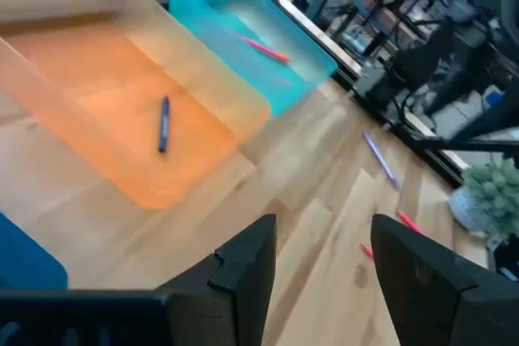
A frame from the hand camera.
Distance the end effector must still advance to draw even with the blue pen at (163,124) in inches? 10.3
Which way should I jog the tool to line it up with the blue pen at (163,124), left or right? left
